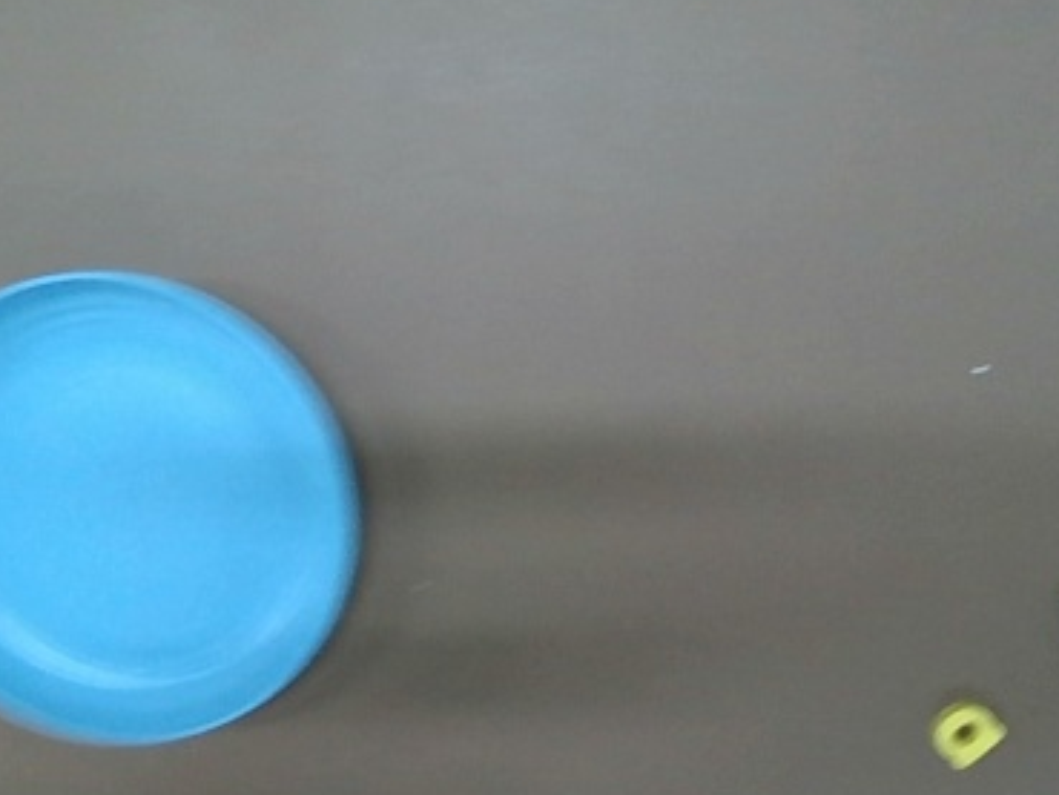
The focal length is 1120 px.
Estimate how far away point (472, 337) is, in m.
0.457
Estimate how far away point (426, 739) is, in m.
0.499
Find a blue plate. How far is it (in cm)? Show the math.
Position in the image: (113, 497)
Opposite edges: (111, 274), (111, 741)
Size in the image = 741 - 274 = 467 px
Real size ≈ 19.7 cm
Distance from the camera = focal length · real size / size in the image = 1120 · 19.7 / 467 = 47.2 cm
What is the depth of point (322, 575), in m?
0.462
